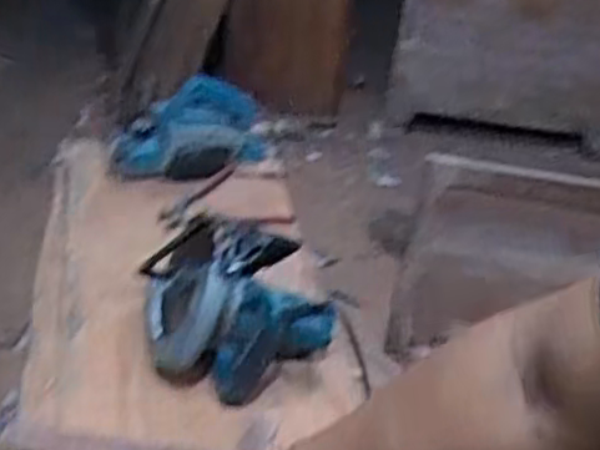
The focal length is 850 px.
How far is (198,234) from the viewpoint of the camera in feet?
3.595

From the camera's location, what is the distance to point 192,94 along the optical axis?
154.0cm

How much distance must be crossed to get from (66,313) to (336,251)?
188.2cm

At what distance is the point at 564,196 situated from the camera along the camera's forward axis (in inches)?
83.64

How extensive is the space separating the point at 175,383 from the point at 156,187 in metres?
0.507

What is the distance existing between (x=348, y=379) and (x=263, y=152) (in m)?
0.575

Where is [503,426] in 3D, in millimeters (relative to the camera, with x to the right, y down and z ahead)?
(105, 104, 446)

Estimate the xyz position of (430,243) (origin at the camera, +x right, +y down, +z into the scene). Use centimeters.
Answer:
(32.6, 4.6, 214.7)

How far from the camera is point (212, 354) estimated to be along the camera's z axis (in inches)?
42.15

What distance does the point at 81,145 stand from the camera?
1.543 m

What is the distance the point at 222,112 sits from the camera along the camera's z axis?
1537 millimetres

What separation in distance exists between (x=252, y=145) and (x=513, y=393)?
1142mm

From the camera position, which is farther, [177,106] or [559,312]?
[177,106]

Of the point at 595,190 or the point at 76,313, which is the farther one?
the point at 595,190

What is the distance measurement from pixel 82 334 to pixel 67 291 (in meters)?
0.093

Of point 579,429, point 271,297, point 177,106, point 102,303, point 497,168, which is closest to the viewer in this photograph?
point 579,429

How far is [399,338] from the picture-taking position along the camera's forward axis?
2.346 m

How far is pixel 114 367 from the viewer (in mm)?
1083

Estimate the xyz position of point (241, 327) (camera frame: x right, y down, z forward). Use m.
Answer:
(-0.072, 0.124, 1.038)

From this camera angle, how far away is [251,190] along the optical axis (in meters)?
1.532

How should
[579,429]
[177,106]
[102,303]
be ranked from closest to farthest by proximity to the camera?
[579,429]
[102,303]
[177,106]

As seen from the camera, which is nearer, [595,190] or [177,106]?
[177,106]

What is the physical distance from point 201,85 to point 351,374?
697mm
